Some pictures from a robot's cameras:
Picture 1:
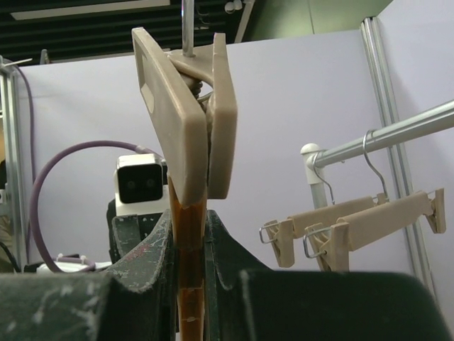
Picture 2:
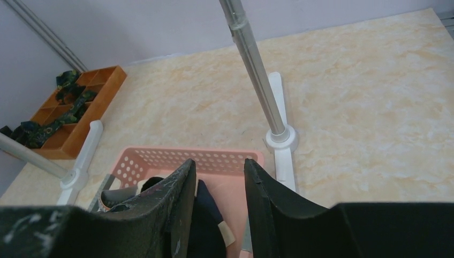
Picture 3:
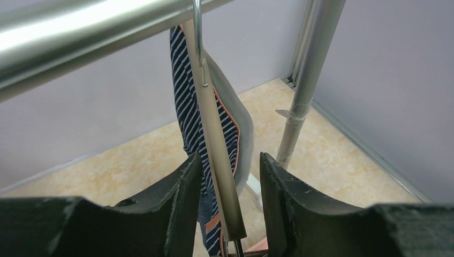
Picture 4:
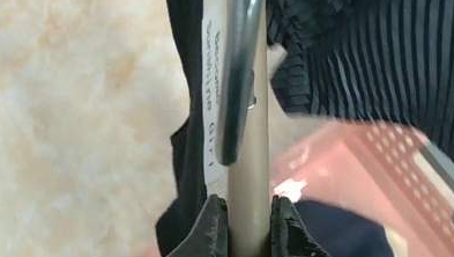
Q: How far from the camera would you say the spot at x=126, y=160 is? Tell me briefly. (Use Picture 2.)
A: Looks like 0.463 m.
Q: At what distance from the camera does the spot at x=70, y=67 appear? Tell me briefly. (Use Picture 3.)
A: Approximately 0.075 m.
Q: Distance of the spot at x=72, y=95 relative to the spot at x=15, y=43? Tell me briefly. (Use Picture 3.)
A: Somewhere around 0.551 m.
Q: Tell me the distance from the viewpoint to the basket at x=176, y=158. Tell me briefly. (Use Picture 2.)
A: Close to 0.441 m.
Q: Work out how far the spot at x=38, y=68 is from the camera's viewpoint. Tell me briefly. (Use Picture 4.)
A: Around 0.538 m.
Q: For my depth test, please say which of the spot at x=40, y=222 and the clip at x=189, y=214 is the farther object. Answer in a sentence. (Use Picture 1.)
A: The more distant is the spot at x=40, y=222.
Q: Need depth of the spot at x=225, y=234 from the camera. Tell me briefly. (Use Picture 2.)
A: 0.351 m from the camera.
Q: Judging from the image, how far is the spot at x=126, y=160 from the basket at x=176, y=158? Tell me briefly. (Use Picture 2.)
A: Looks like 0.108 m.
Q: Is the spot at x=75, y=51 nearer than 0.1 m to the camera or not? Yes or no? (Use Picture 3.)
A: Yes
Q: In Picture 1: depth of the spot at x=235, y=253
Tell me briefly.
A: Approximately 0.090 m.
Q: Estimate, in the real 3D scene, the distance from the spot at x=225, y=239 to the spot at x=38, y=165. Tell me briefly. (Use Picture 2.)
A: About 0.434 m apart.
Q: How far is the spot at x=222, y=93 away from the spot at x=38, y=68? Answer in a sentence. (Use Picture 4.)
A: It comes to 0.461 m.
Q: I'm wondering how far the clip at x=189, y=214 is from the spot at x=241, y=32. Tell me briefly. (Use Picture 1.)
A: roughly 2.792 m
